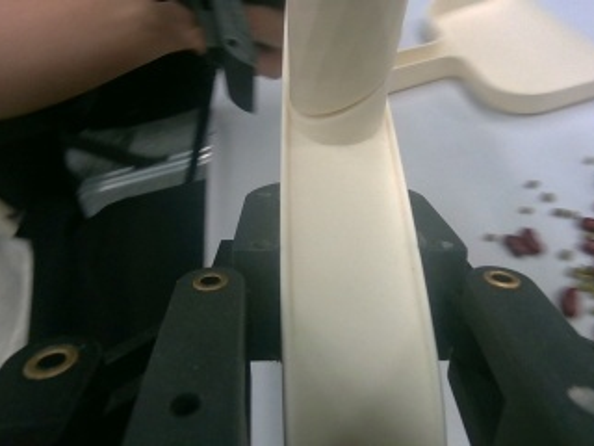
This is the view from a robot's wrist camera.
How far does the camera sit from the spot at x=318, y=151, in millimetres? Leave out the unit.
91

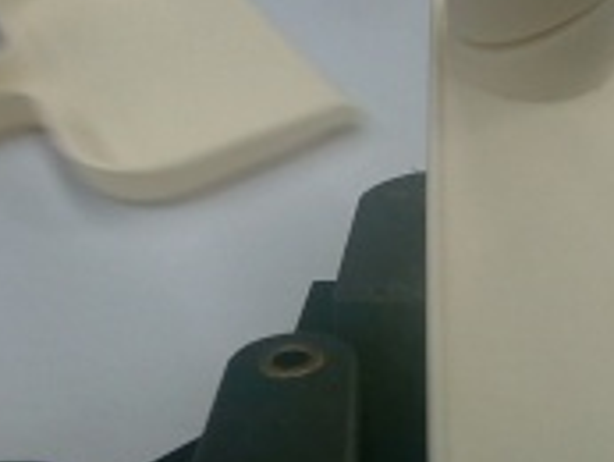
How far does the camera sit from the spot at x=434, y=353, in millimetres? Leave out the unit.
74

